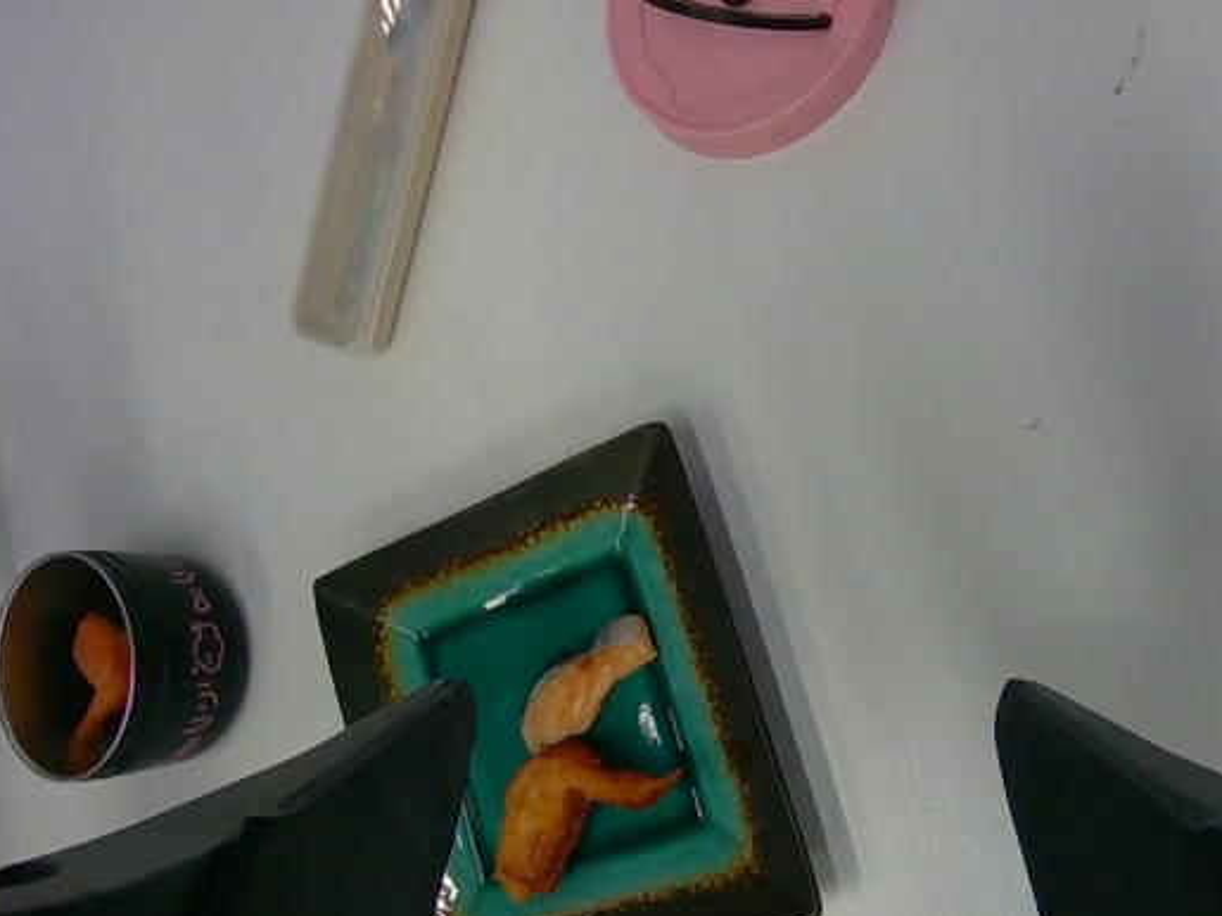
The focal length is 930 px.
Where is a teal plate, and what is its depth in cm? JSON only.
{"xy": [686, 511], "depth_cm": 37.5}
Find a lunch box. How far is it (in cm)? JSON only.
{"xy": [183, 658], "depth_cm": 46.4}
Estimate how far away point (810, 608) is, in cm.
37.2
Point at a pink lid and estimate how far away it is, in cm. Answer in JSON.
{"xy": [746, 53], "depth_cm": 36.4}
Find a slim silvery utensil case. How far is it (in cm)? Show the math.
Position in the image: (383, 167)
Endpoints: (330, 154), (431, 180)
Size in pixels = √((431 - 330)² + (180 - 154)²) = 104 px
Physical size ≈ 5.3 cm
Distance from the camera = focal length · physical size / size in pixels = 930 · 5.3 / 104 = 47.4 cm
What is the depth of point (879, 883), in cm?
36.0
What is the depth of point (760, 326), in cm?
38.1
